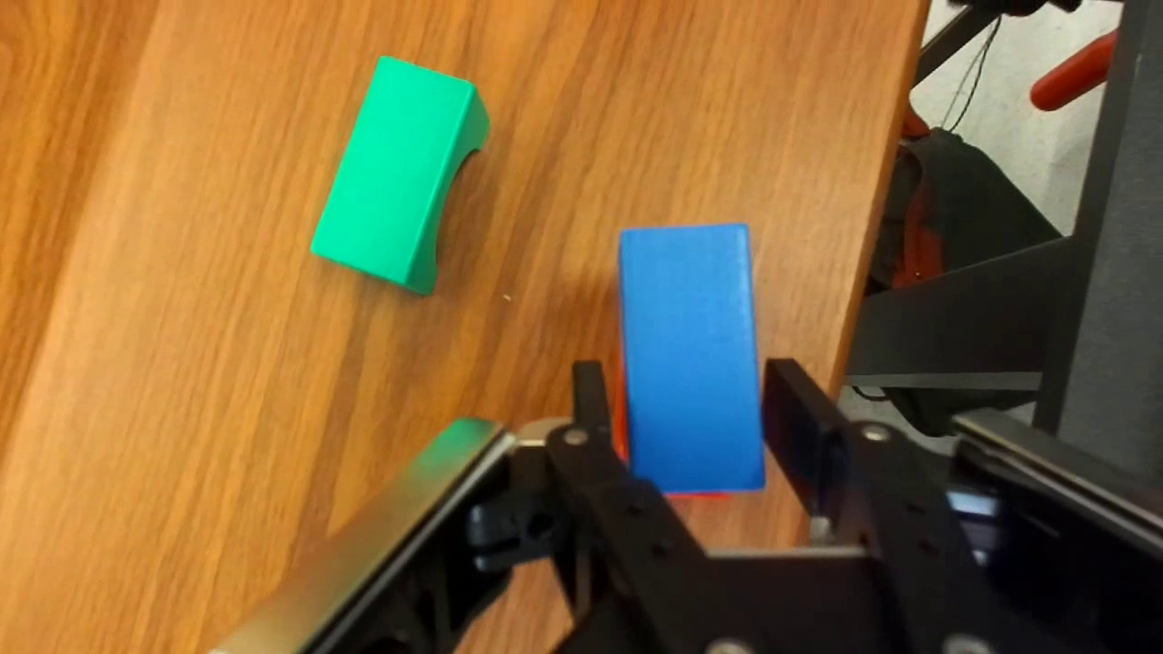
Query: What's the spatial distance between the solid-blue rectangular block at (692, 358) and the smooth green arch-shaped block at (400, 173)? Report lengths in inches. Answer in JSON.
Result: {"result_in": 3.9}
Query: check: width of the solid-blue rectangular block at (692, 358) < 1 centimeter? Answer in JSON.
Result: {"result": false}
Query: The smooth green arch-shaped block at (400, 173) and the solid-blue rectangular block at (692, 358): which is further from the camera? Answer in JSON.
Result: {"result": "smooth green arch-shaped block"}
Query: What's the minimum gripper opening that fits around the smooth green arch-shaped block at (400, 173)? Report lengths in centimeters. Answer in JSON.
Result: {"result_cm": 3.1}
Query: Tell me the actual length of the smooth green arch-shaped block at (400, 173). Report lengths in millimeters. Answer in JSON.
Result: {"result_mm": 61}
